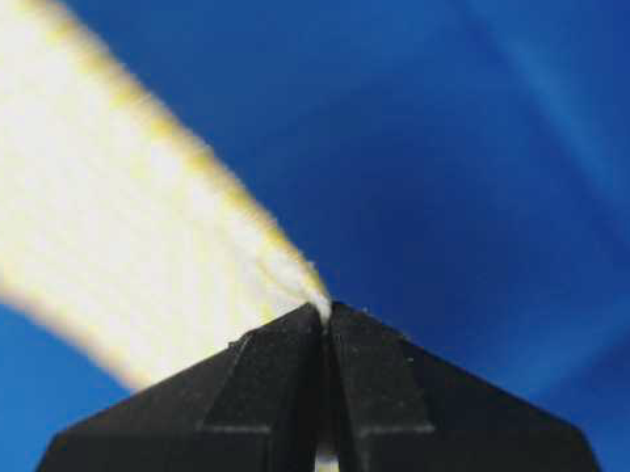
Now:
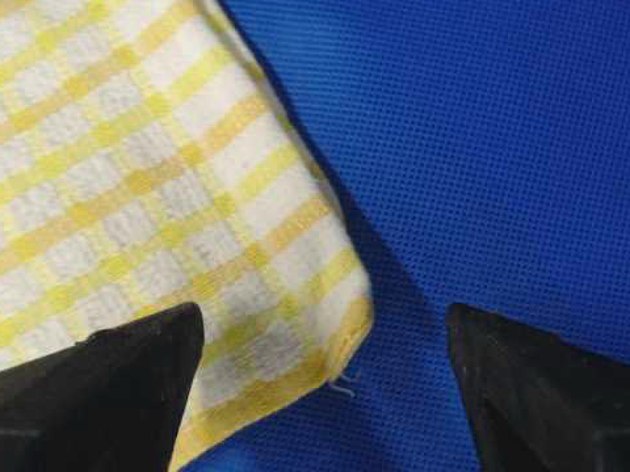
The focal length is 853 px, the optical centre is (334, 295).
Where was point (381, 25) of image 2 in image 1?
out of view
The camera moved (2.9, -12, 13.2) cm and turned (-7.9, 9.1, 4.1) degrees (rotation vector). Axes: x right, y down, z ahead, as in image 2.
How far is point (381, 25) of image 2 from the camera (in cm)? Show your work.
Match in image 1: out of view, so can't triangulate
Depth ≈ 19.6 cm
